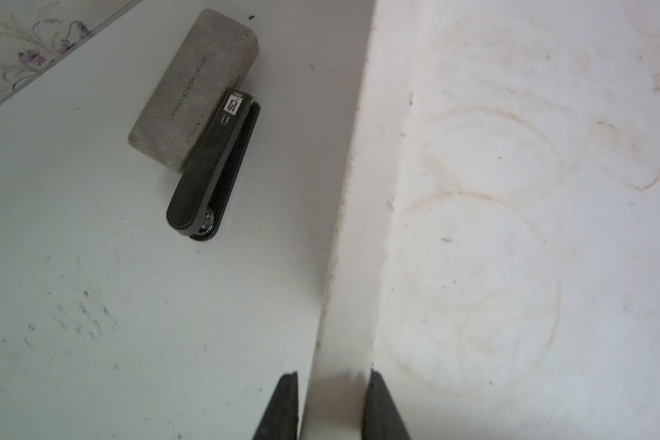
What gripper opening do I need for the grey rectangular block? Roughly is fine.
67 mm.

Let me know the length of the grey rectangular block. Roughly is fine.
160 mm.

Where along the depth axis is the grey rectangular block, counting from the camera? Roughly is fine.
359 mm.

